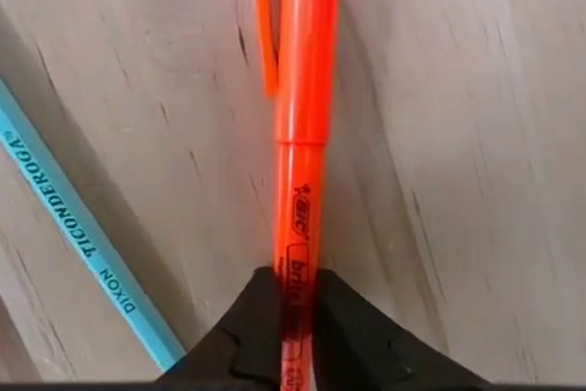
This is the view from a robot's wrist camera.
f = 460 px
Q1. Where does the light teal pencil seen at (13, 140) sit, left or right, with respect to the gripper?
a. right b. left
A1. b. left

